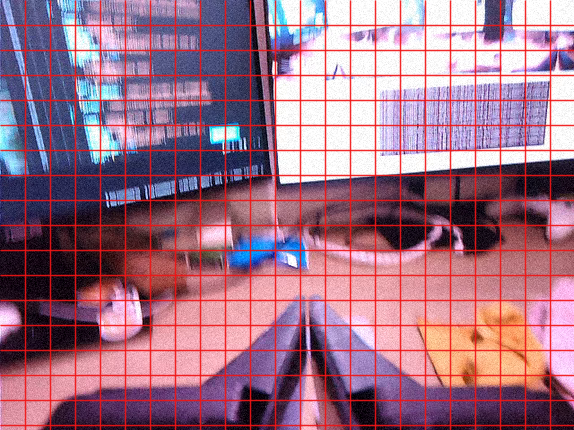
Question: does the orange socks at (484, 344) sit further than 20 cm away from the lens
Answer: yes

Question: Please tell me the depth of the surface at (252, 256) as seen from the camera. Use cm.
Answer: 48.4 cm

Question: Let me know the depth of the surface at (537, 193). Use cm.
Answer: 67.0 cm

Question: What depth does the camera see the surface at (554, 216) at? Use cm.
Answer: 58.1 cm

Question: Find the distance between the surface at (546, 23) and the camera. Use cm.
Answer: 58.4 cm

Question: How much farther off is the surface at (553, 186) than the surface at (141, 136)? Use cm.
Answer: 17.9 cm

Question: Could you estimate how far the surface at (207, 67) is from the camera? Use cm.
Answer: 50.5 cm

